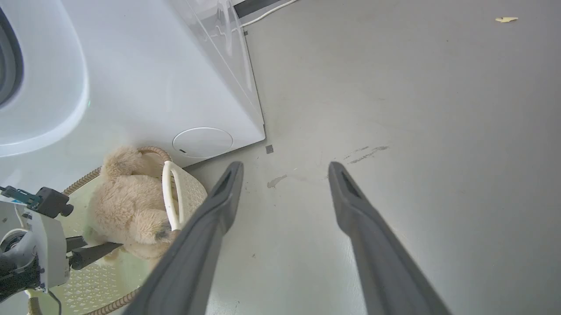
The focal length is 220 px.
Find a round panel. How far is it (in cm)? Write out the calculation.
Pixel: (202, 141)
Opposite edges: (174, 149), (231, 136)
Size in pixels = sqrt((231 - 174)**2 + (149 - 136)**2) = 58 px
Actual size ~ 11.6 cm
Distance = focal length * actual size / size in pixels = 220 * 11.6 / 58 = 44.0 cm
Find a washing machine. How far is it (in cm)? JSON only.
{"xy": [154, 78], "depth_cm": 27.7}
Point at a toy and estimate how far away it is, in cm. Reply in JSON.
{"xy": [127, 205], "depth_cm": 30.7}
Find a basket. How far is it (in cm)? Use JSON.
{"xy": [190, 193], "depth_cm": 37.3}
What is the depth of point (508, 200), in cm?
32.5
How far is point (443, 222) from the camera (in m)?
0.342
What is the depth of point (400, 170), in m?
0.397
